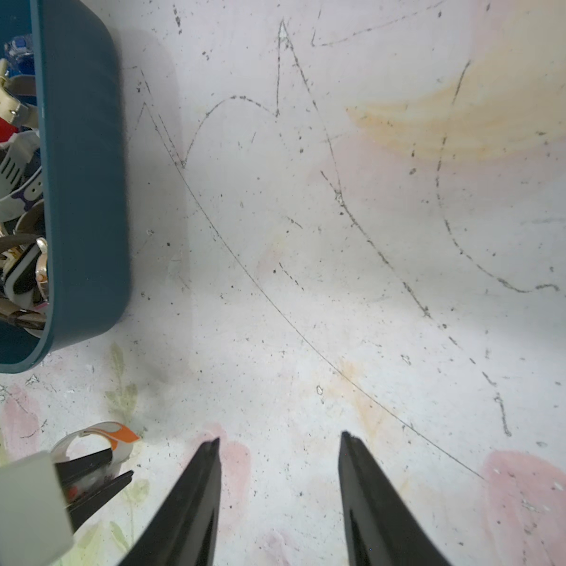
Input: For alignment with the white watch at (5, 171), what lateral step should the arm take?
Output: Just about 18.2 centimeters left.
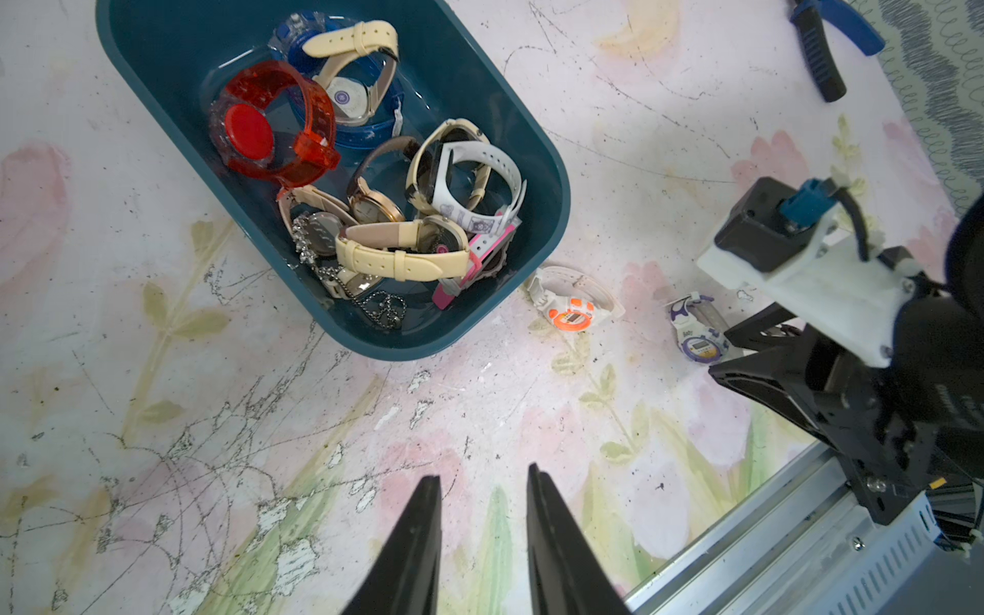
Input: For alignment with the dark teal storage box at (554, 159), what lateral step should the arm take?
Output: Just about 4.2 centimeters right.
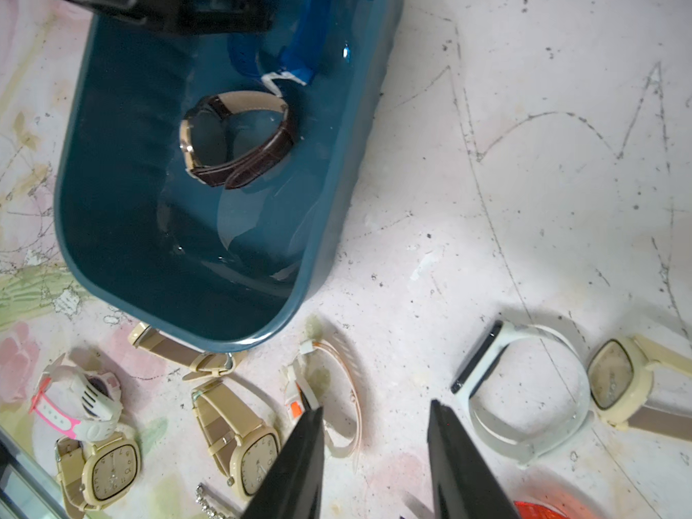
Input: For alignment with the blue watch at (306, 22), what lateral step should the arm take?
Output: Just about 4.0 centimeters left.
